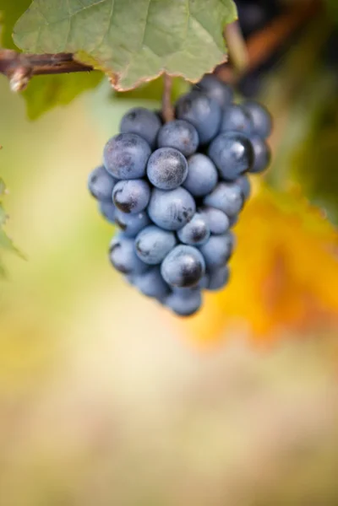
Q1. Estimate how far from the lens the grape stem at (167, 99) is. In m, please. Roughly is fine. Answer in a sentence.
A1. The picture puts the grape stem at (167, 99) at a depth of 0.25 metres.

